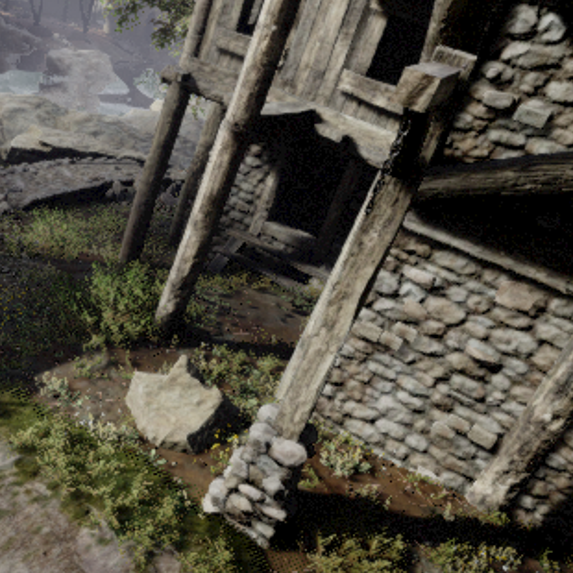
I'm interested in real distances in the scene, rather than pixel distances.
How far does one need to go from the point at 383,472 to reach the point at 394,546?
1.41 m

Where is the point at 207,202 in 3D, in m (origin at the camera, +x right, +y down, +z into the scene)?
(-1.13, -1.19, 8.23)

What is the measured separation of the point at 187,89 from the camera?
10650 millimetres

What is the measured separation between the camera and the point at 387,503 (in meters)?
7.07

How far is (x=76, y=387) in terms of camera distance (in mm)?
7548

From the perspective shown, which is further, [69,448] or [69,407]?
[69,407]

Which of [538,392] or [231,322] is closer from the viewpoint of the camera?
[538,392]

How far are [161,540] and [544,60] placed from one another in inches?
233

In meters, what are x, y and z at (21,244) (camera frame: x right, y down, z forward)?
(-5.71, -0.91, 11.89)

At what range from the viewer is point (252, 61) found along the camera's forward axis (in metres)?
7.41

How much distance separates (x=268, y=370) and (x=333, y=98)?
175 inches

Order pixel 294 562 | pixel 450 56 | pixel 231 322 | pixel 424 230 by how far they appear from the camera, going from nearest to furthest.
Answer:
pixel 450 56 < pixel 294 562 < pixel 424 230 < pixel 231 322

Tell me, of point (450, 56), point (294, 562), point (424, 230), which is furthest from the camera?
point (424, 230)

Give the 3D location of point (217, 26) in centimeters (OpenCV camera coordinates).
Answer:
(-124, -454, 1021)

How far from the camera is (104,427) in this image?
22.1 ft

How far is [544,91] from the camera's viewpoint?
6.42m

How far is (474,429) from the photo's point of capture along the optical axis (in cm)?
744

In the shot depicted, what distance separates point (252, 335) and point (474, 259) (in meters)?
4.28

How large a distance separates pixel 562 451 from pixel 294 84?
6482 mm

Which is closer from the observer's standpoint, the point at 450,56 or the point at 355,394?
the point at 450,56

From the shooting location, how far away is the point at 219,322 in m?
10.5

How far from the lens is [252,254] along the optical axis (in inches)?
537

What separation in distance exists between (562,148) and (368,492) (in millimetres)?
4245
